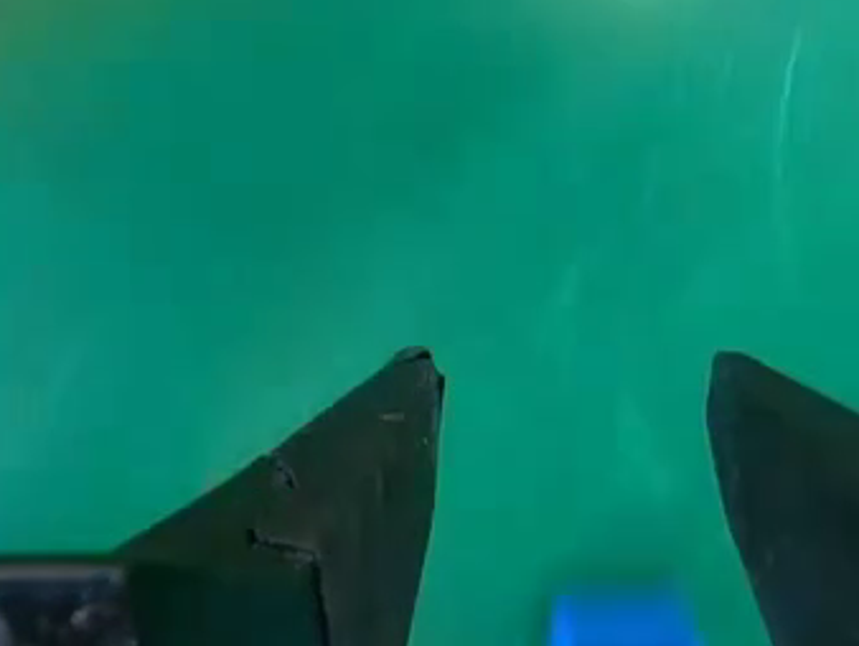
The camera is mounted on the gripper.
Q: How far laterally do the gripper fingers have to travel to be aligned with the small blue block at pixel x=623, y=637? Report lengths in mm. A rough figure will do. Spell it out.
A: Right by twenty-one millimetres.
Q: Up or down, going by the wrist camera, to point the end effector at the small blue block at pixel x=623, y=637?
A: Down.
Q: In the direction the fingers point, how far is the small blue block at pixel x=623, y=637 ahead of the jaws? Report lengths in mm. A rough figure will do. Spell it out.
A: Seventy-one millimetres.
